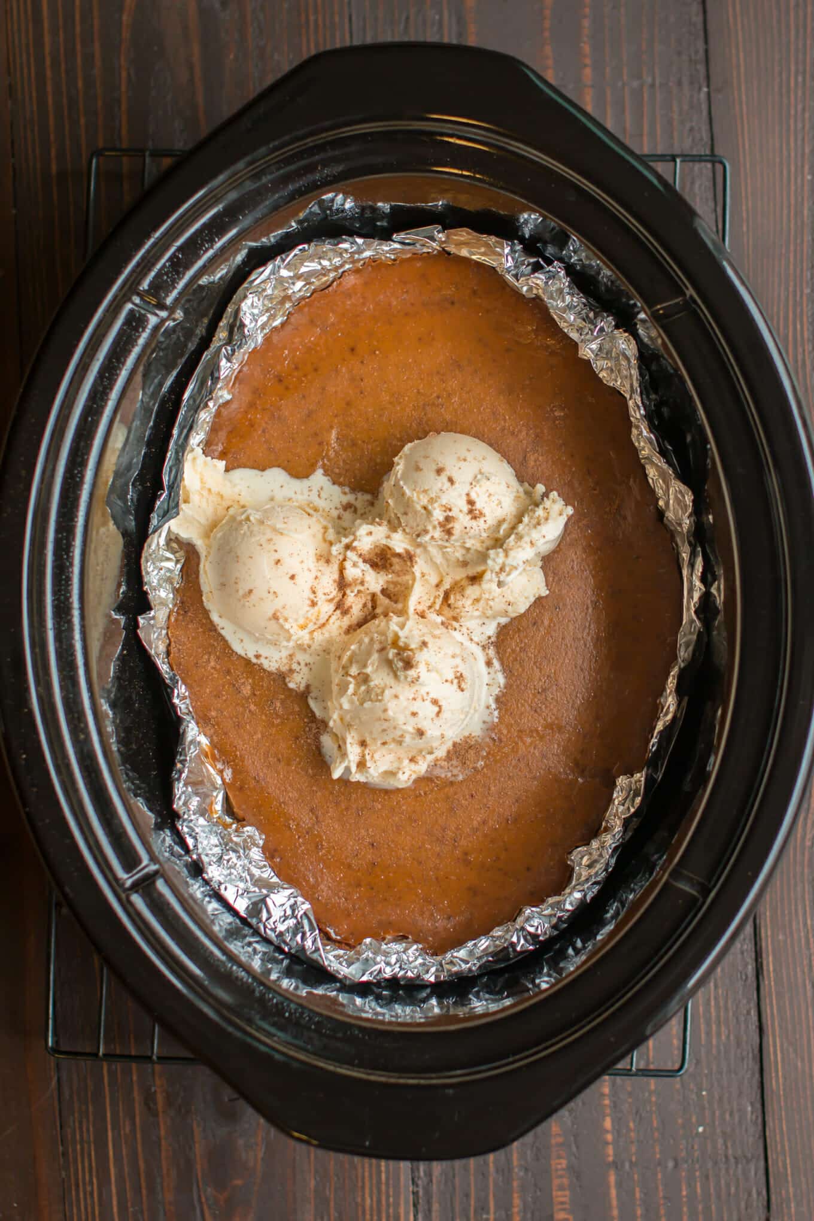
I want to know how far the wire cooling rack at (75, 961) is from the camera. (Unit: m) 0.392 meters
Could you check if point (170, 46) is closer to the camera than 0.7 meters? yep
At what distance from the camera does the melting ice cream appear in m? 0.366 meters
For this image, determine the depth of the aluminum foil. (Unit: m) 0.367 meters
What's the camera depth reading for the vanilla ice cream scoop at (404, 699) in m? 0.354 meters
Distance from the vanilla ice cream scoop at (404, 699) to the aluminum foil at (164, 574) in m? 0.094 meters
